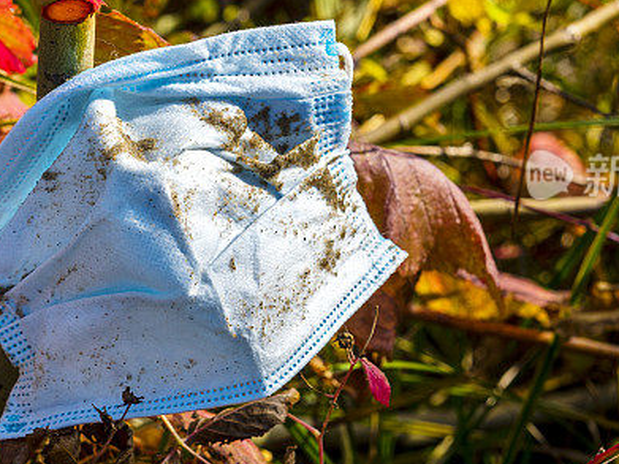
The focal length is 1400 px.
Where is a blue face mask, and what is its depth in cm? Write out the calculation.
Location: (171, 227)
Edges: (0, 336), (347, 117)
Size in the image = √((347 - 0)² + (336 - 117)²) = 410 px
Physical size ≈ 15.2 cm
Depth = focal length × physical size / size in the image = 1400 × 15.2 / 410 = 51.9 cm
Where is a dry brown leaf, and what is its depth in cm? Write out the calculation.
Location: (418, 233)
Edges: (391, 350), (413, 155)
Size in the image = √((413 - 391)² + (350 - 155)²) = 196 px
Physical size ≈ 8.9 cm
Depth = focal length × physical size / size in the image = 1400 × 8.9 / 196 = 63.6 cm
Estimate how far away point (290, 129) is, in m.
0.56
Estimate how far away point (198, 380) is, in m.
0.52
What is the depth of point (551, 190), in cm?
86.1
